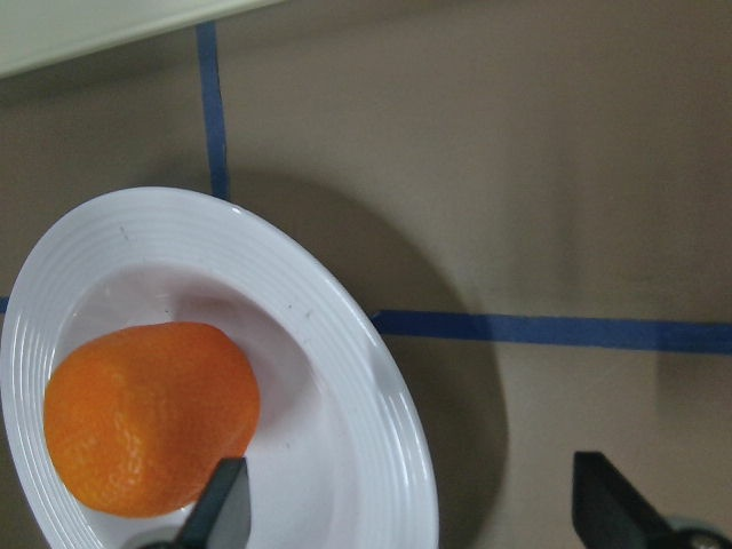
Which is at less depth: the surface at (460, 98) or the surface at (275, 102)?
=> the surface at (460, 98)
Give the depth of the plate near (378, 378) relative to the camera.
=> ~17.2 cm
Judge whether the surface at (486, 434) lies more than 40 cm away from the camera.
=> no
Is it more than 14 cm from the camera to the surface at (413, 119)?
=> yes
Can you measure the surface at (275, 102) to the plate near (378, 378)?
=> ~11.4 cm
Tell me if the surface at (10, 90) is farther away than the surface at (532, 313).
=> yes
